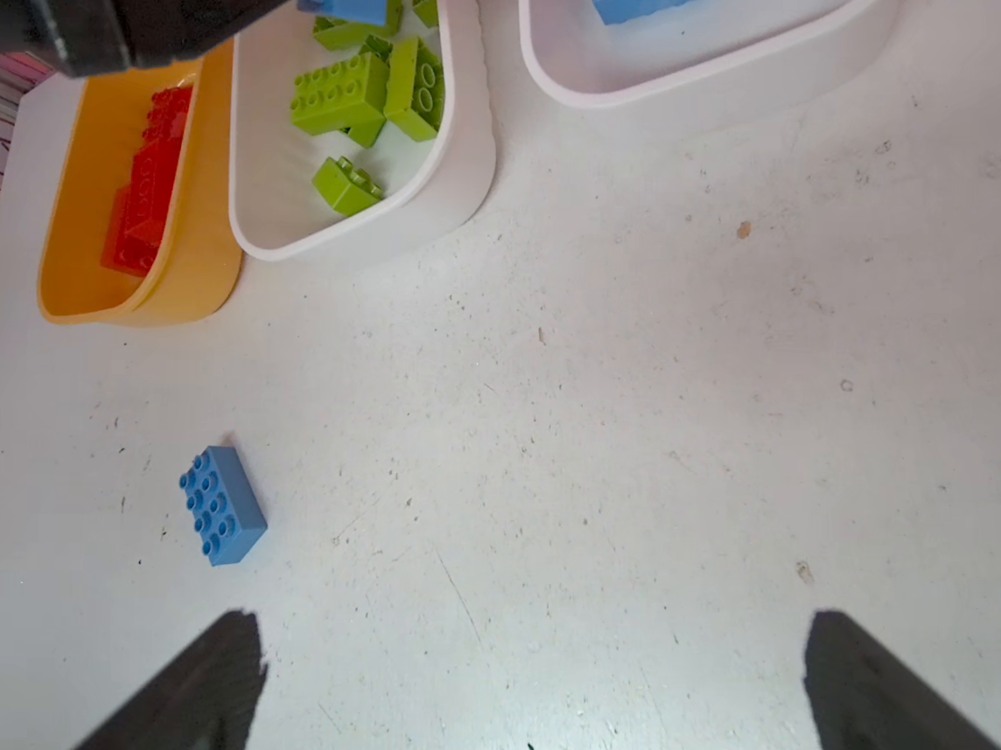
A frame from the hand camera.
### Which is it in the photo: is the studs-up blue brick at <229, 524> up or down from the yellow-orange container at <188, 280>?
down

### Can you confirm whether the studs-up blue brick at <229, 524> is wider than 0.017 m? Yes or no?
yes

